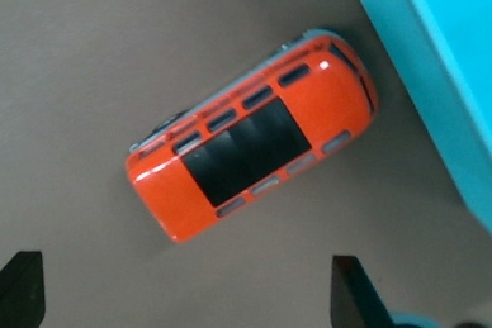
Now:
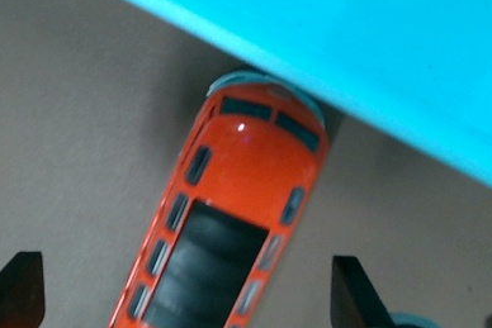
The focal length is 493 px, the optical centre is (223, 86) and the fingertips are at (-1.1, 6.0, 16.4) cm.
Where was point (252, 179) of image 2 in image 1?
[324, 105]
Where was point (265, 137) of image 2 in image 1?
[348, 84]
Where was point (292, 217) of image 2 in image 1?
[328, 150]
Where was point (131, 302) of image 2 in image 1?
[179, 141]
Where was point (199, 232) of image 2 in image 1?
[266, 120]
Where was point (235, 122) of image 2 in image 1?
[334, 62]
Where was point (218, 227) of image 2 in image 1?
[281, 125]
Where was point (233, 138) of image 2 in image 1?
[328, 71]
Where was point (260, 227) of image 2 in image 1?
[308, 141]
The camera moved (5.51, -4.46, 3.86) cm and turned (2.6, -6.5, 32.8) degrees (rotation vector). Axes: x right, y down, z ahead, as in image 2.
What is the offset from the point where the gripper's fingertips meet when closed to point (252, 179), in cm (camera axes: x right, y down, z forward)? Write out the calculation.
In image 1: (324, 105)
Lens distortion: small
With the camera's turn undone = (324, 105) rotated by (-2.6, 6.5, -32.8) degrees = (381, 52)
Parallax in x = 381 − 252 = 129 px
Pixels from centre = 381 − 223 = 158 px
Depth = (focal length × move right − pixels from centre × move ahead) / parallax = (493 × 5.51 − 158 × 3.86) / 129 = (2716.43 − 609.88) / 129 = 2106.55 / 129 = 16.3 cm
Right of the camera = (x − centre x) × depth / focal length = (252 − 223) × 16.3 / 493 = 1.0 cm
Down from the camera = (y − centre y) × depth / focal length = (179 − 86) × 16.3 / 493 = 3.1 cm
From the fingertips = (right, down, depth) − fingertips = (1.0, 3.1, 16.3) − (-1.1, 6.0, 16.4) = (2.1, -2.9, -0.1) cm
If I closed now, would that point be between the fingertips? no
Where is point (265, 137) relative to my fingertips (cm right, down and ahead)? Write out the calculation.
In image 1: (348, 84)
Lens distortion: small
With the camera's turn undone = (348, 84) rotated by (-2.6, 6.5, -32.8) degrees = (390, 20)
Parallax in x = 390 − 265 = 125 px
Pixels from centre = 390 − 223 = 167 px
Depth = (focal length × move right − pixels from centre × move ahead) / parallax = (493 × 5.51 − 167 × 3.86) / 125 = (2716.43 − 644.62) / 125 = 2071.81 / 125 = 16.6 cm
Right of the camera = (x − centre x) × depth / focal length = (265 − 223) × 16.6 / 493 = 1.4 cm
Down from the camera = (y − centre y) × depth / focal length = (137 − 86) × 16.6 / 493 = 1.7 cm
From the fingertips = (right, down, depth) − fingertips = (1.4, 1.7, 16.6) − (-1.1, 6.0, 16.4) = (2.5, -4.3, 0.2) cm
If I closed now, would that point be between the fingertips? no
